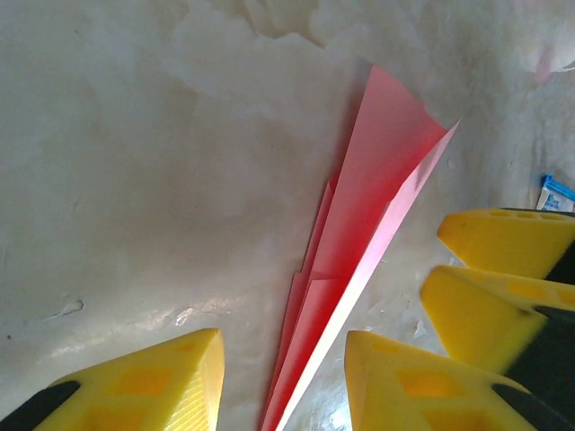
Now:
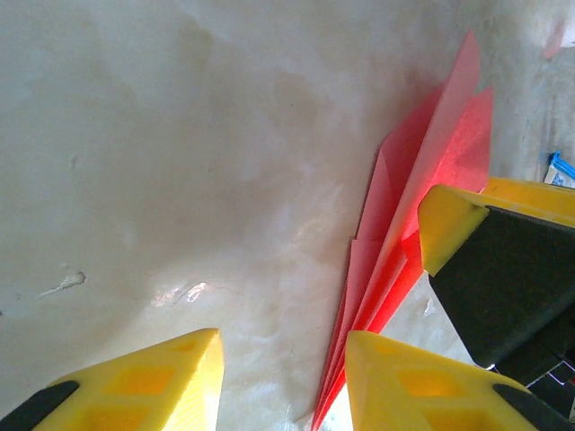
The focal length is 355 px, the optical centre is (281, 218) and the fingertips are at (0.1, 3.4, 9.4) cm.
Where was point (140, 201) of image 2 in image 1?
[133, 237]
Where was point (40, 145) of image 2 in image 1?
[47, 193]
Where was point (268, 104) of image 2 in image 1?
[250, 147]
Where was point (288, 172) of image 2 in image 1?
[270, 206]
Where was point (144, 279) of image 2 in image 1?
[136, 305]
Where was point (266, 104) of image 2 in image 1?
[248, 147]
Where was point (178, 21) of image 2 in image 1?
[167, 83]
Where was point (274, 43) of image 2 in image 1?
[254, 94]
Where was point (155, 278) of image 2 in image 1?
[147, 305]
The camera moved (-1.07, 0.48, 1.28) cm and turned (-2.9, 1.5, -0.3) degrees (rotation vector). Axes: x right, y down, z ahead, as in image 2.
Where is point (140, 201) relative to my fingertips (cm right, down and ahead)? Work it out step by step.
Same point in image 1: (133, 237)
Lens distortion: small
Corrected for the turn = (133, 237) rotated by (2.9, -1.5, 0.3) degrees = (122, 218)
Disparity in x = 122 - 140 = -18 px
Pixels from centre = 122 - 281 = -159 px
Depth = (focal length · move right - pixels from centre · move ahead) / disparity = (355 · (-1.07) - (-159) · 1.28) / (-18) = (-379.85 - (-203.52)) / (-18) = -176.33 / (-18) = 9.8 cm
Right of the camera = (x - centre x) · depth / focal length = (140 - 281) · 9.8 / 355 = -3.9 cm
Down from the camera = (y - centre y) · depth / focal length = (201 - 218) · 9.8 / 355 = -0.5 cm
From the fingertips = (right, down, depth) - fingertips = (-3.9, -0.5, 9.8) - (0.1, 3.4, 9.4) = (-4.0, -3.9, 0.4) cm
If I closed now, would that point be between the fingertips? no
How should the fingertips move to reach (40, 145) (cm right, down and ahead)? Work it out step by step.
Same point in image 1: (47, 193)
Lens distortion: small
Corrected for the turn = (47, 193) rotated by (2.9, -1.5, 0.3) degrees = (32, 173)
Disparity in y = 173 - 145 = 28 px
Pixels from centre = 173 - 218 = -45 px
Depth = (focal length · move down - pixels from centre · move ahead) / disparity = (355 · 0.48 - (-45) · 1.28) / 28 = (170.4 - (-57.6)) / 28 = 228 / 28 = 8.1 cm
Right of the camera = (x - centre x) · depth / focal length = (40 - 281) · 8.1 / 355 = -5.5 cm
Down from the camera = (y - centre y) · depth / focal length = (145 - 218) · 8.1 / 355 = -1.7 cm
From the fingertips = (right, down, depth) - fingertips = (-5.5, -1.7, 8.1) - (0.1, 3.4, 9.4) = (-5.6, -5.1, -1.3) cm
If I closed now, would that point be between the fingertips? no
